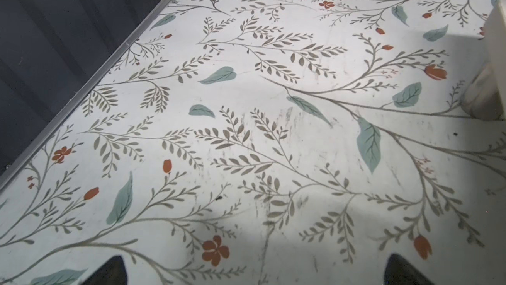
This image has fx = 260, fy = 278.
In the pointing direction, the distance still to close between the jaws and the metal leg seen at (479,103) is 4 in.
